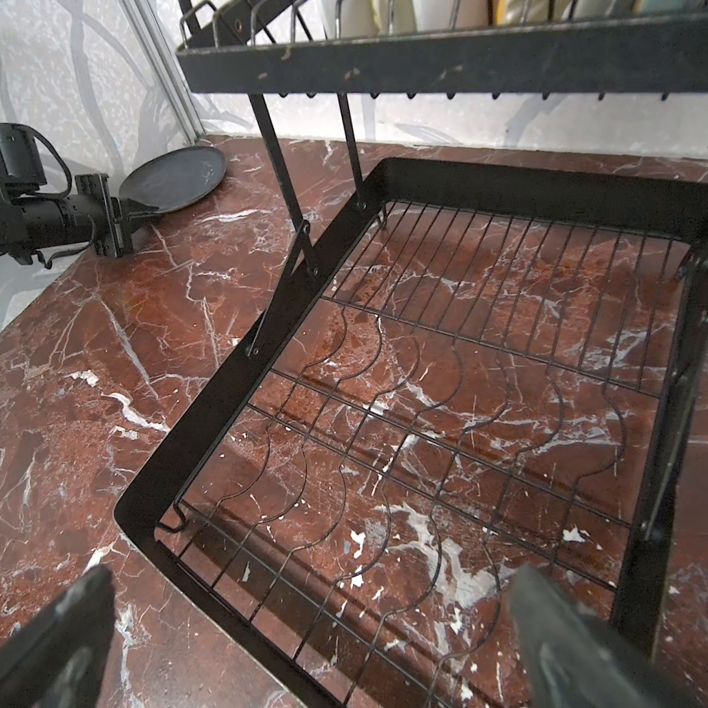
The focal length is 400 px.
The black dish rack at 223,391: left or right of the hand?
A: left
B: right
A

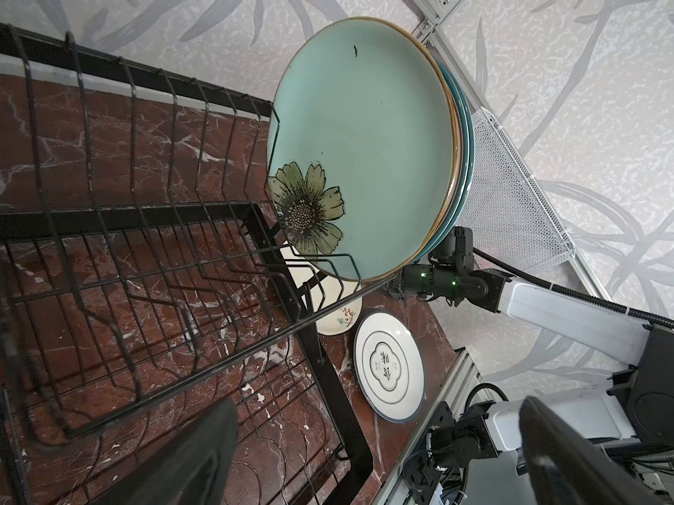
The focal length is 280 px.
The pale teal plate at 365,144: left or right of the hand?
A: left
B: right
A

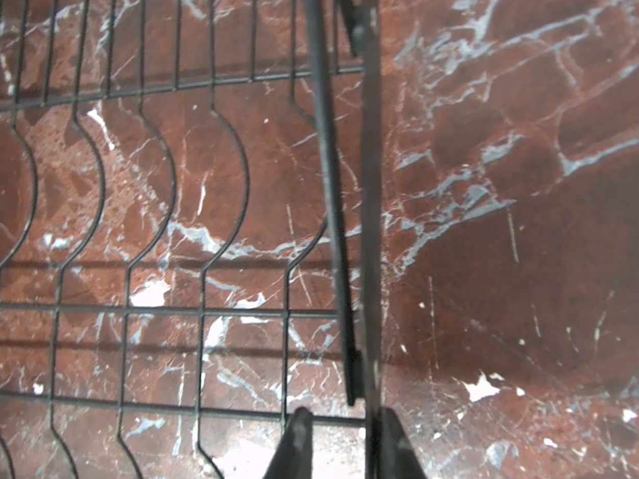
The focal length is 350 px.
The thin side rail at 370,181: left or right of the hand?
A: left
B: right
B

